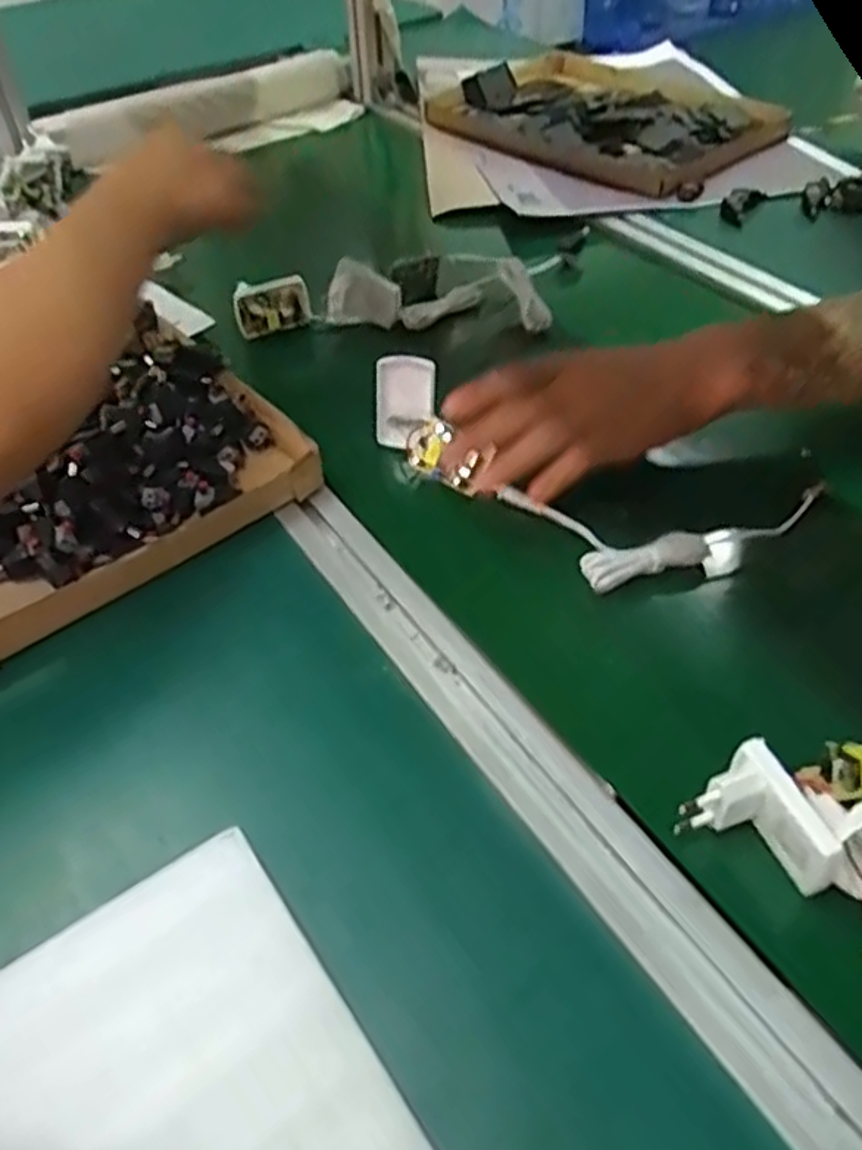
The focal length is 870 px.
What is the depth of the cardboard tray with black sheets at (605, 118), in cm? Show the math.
Edges: (424, 104), (789, 132)
Physical size ≈ 43.4 cm
Size in pixels = √((789 - 424)² + (132 - 104)²) = 366 px
Distance from the camera = focal length · physical size / size in pixels = 870 · 43.4 / 366 = 103.2 cm
